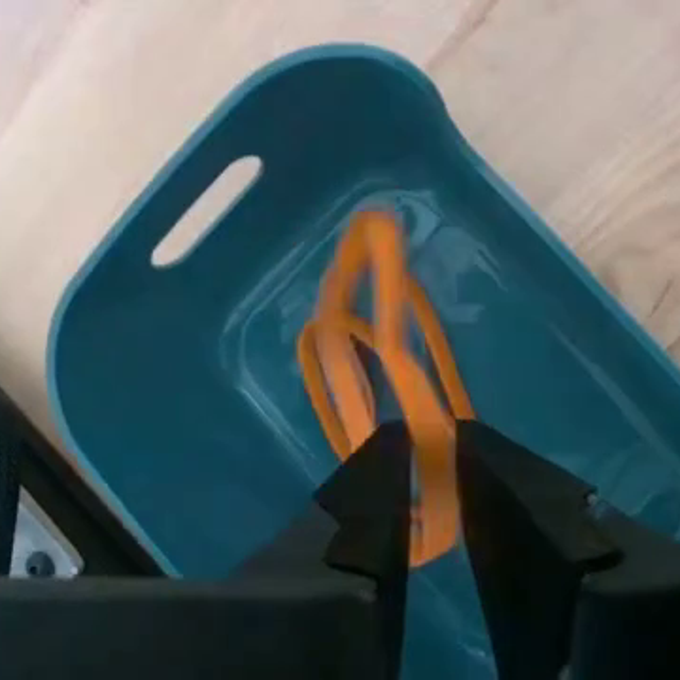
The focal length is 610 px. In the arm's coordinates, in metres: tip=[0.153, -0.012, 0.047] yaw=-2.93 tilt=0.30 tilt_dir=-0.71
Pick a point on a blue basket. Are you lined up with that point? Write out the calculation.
Blue basket: pixel (182, 407)
Going straight down, the gripper lands at: (426, 452)
Error right in the picture ≈ -0.066 m
Error up in the picture ≈ 0.000 m
Picture right, in the arm's axes = (cos(yaw), sin(yaw)) = (cos(-2.93), sin(-2.93)) = (-0.978, -0.210)
Picture up, in the arm's axes = (-sin(yaw), cos(yaw)) = (0.210, -0.978)
Move = error right × picture right + error up × picture up = -0.066 × (-0.978, -0.210) + 0.000 × (0.210, -0.978) = (0.065, 0.014) m
Goal = tip + move = (0.153, -0.012) + (0.065, 0.014) = (0.218, 0.002) m
Distance to move = √(0.065² + 0.014²) = 0.066 m
Lined up (within 0.02 m)? 0.066 ≥ 0.02, so no
